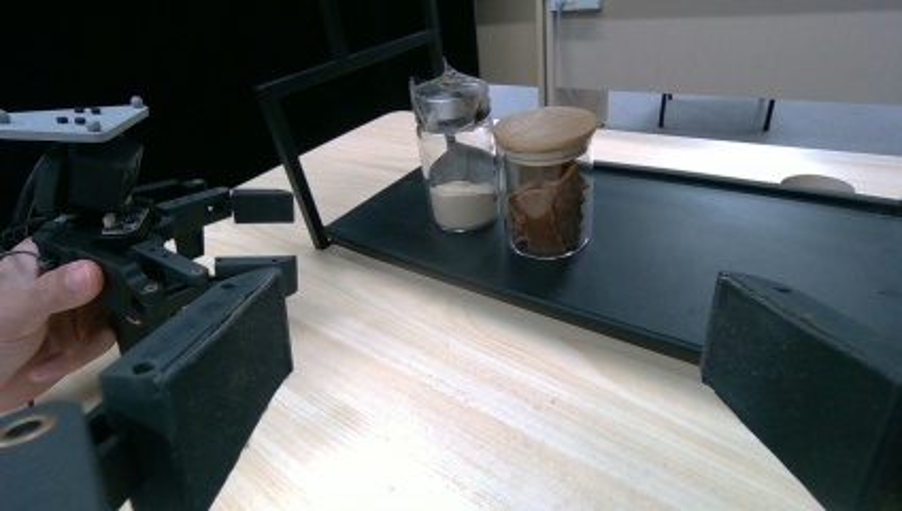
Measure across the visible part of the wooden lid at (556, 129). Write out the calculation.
True size ≈ 6.4 cm
Opposite edges: (494, 129), (594, 129)
Size in the image = 594 − 494 = 100 px
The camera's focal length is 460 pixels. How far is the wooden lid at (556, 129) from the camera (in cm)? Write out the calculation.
Depth = focal length × true size ÷ size in the image = 460 × 6.4 ÷ 100 = 29.4 cm
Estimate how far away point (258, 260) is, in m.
0.24
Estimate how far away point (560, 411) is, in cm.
23.5
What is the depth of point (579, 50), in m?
1.65
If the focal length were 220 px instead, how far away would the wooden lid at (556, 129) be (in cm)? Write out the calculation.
Depth = focal length × true size ÷ size in the image = 220 × 6.4 ÷ 100 = 14.1 cm
